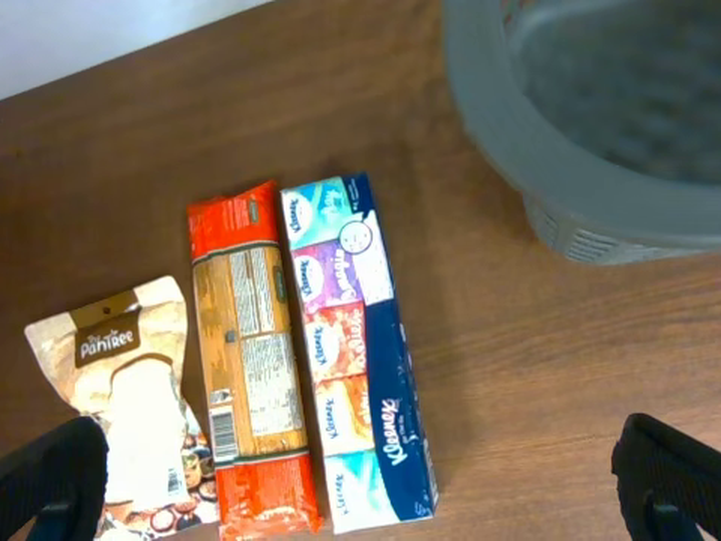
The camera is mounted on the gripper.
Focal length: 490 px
Query: How far back from the lens is pixel (111, 132) (cm)?
Result: 55.4
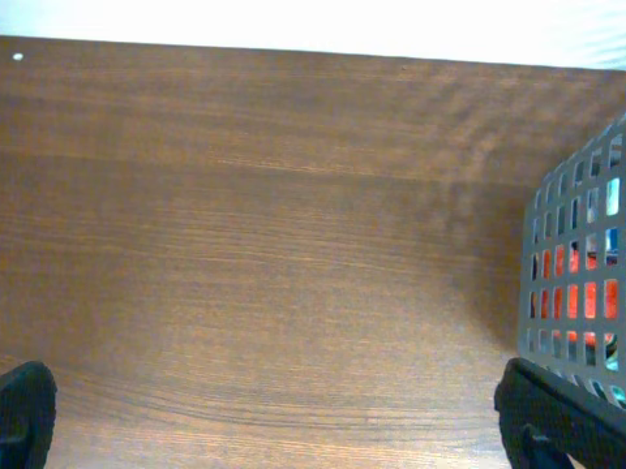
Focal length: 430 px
Query: How far back from the lens is pixel (386, 261) (cm)?
Result: 45.4
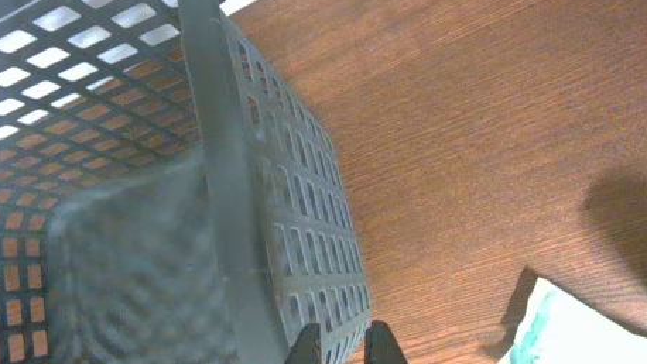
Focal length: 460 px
Query: How far back from the lens is pixel (596, 100) (cm)?
Result: 37.3
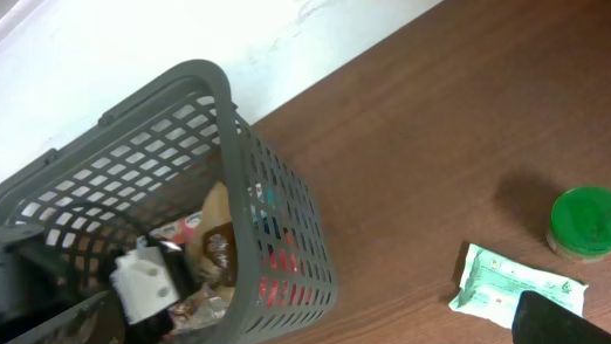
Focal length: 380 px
Query: How far back from the lens is pixel (480, 310) (cm)?
Result: 42.7
